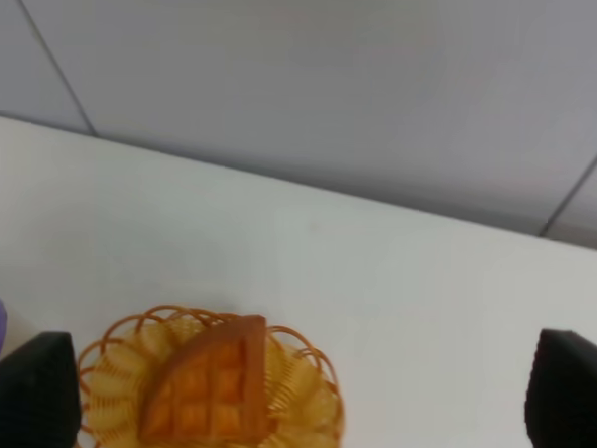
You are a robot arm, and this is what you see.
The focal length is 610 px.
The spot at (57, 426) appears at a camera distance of 10.8 cm.
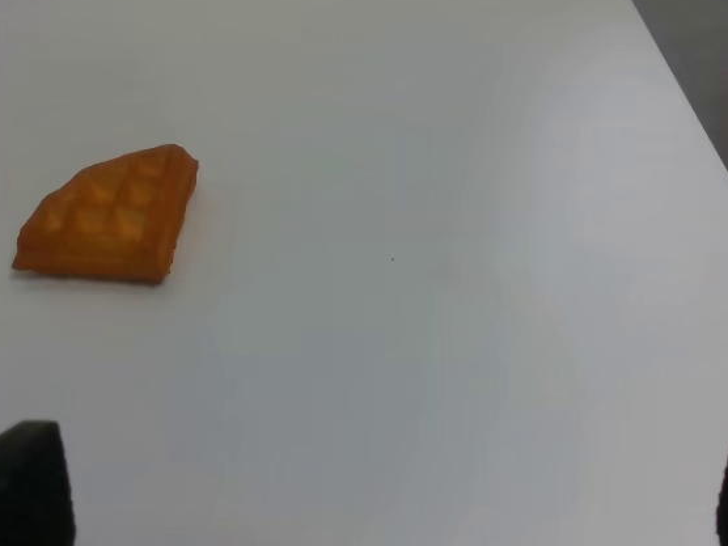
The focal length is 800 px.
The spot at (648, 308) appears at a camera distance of 44.3 cm.
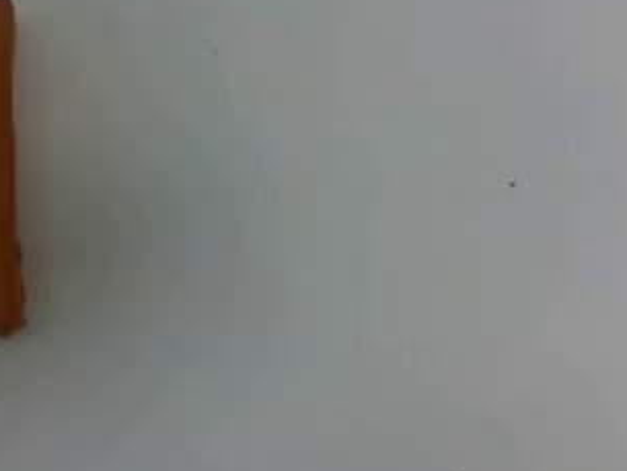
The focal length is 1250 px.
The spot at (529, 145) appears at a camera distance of 31.4 cm.
